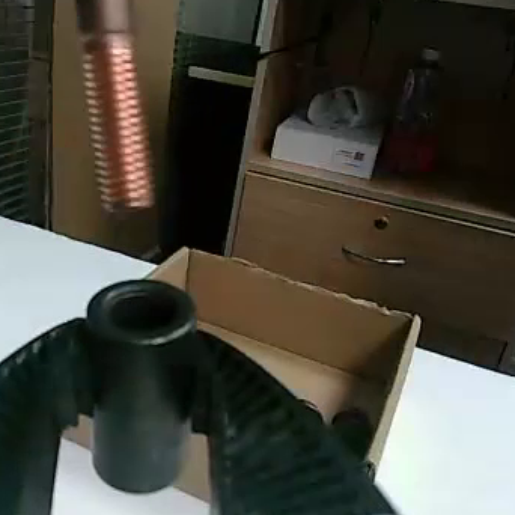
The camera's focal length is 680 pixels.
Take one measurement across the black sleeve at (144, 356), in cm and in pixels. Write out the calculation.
Real size ≈ 4.4 cm
Endpoints: (142, 280), (150, 492)
Apparent size = √((150 − 142)² + (492 − 280)²) = 212 px
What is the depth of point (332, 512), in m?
0.084
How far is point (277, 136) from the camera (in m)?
1.279
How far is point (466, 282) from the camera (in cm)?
114.9
